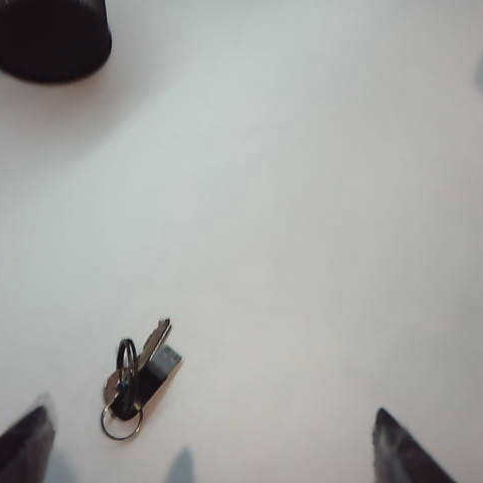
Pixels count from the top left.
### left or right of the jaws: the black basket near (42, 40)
left

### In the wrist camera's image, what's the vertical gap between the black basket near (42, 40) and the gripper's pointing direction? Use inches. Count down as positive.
-1.9

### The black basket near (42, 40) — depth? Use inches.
12.2

